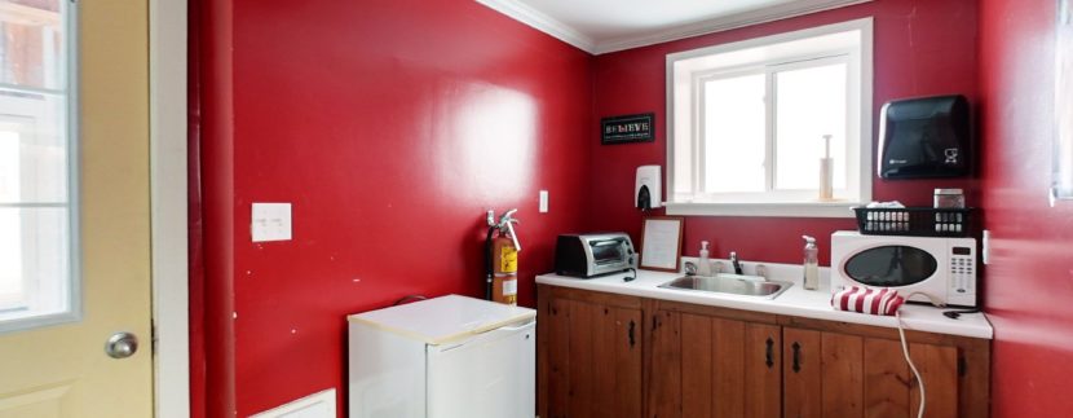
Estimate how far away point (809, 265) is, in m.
2.380
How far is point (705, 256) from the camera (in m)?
2.744
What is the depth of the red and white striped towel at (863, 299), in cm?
182.5
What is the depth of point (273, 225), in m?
1.590
